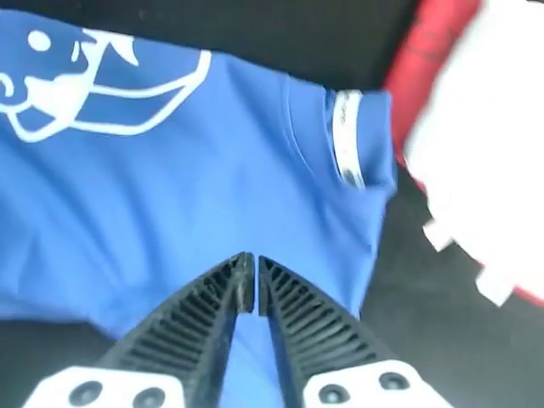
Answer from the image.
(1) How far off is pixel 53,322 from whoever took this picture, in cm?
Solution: Approximately 20.1 cm.
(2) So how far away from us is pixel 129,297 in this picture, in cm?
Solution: 20.0 cm, roughly.
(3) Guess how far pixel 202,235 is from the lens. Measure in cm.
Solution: 20.4 cm or so.
